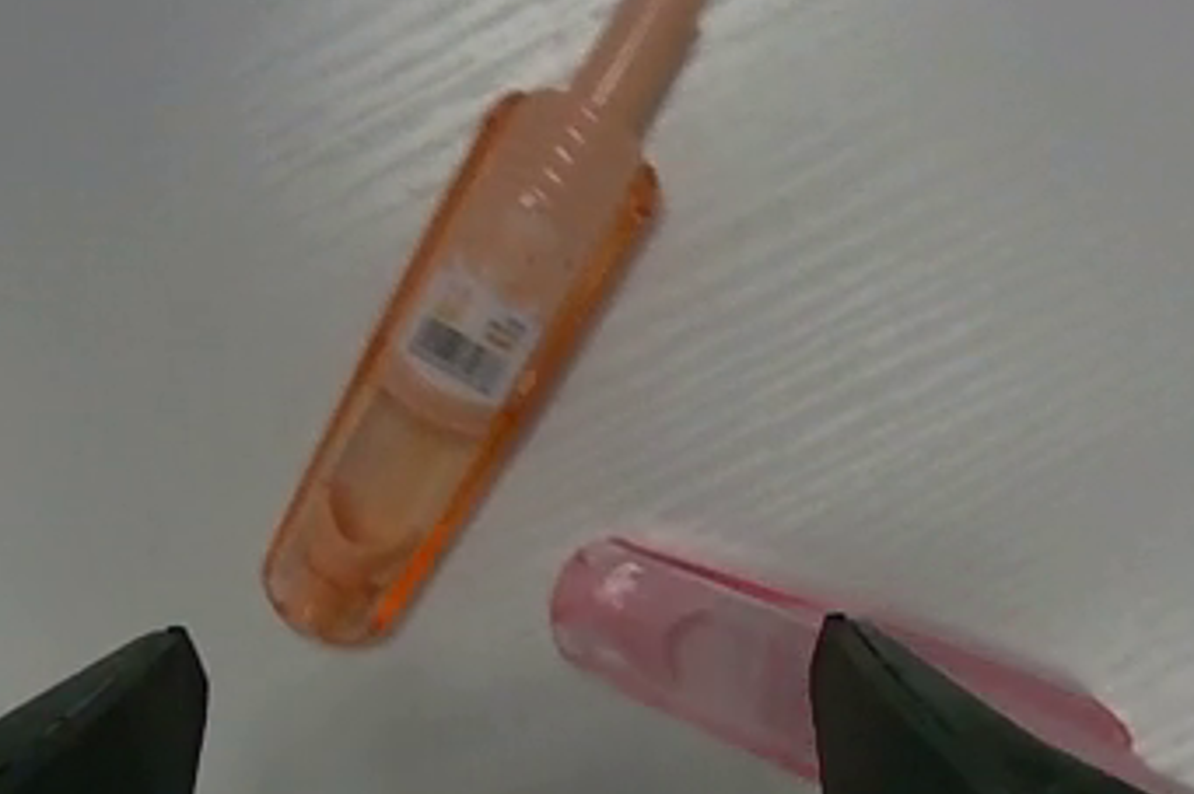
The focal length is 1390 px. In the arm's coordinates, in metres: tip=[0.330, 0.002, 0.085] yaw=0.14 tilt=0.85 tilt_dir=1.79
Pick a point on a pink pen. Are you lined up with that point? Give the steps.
Pink pen: at (705, 645)
Going straight down, the gripper lands at: (558, 593)
Error right in the image ~ 0.022 m
Error up in the image ~ -0.007 m
Image right, in the arm's axes = (cos(yaw), sin(yaw)) = (cos(0.14), sin(0.14)) = (0.990, 0.140)
Image up, in the arm's axes = (-sin(yaw), cos(yaw)) = (-0.140, 0.990)
Move = error right * image right + error up * image up = 0.022 * (0.990, 0.140) + (-0.007) * (-0.140, 0.990) = (0.023, -0.004) m
Goal = tip + move = (0.330, 0.002) + (0.023, -0.004) = (0.353, -0.002) m
Distance to move = sqrt(0.023**2 + (-0.004)**2) = 0.023 m
Lined up (within 0.02 m)? 0.023 >= 0.02, so no
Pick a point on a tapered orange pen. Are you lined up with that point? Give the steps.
Tapered orange pen: at (551, 204)
Going straight down, the gripper lands at: (558, 593)
Error right in the image ~ 0.001 m
Error up in the image ~ 0.056 m
Image right, in the arm's axes = (cos(yaw), sin(yaw)) = (cos(0.14), sin(0.14)) = (0.990, 0.140)
Image up, in the arm's axes = (-sin(yaw), cos(yaw)) = (-0.140, 0.990)
Move = error right * image right + error up * image up = 0.001 * (0.990, 0.140) + 0.056 * (-0.140, 0.990) = (-0.007, 0.056) m
Goal = tip + move = (0.330, 0.002) + (-0.007, 0.056) = (0.323, 0.058) m
Distance to move = sqrt((-0.007)**2 + 0.056**2) = 0.056 m
Lined up (within 0.02 m)? 0.056 >= 0.02, so no
